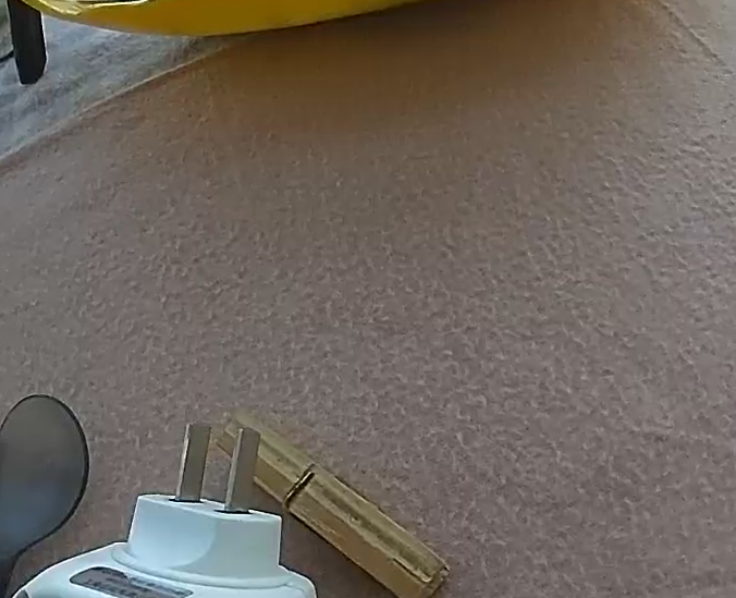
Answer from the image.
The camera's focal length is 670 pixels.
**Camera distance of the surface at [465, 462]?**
0.145 meters.

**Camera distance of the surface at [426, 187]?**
0.192 meters.

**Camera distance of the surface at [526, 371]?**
0.154 meters.

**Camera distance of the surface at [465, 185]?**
0.190 meters.

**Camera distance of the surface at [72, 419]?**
0.174 meters.

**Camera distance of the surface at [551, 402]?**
0.148 meters.

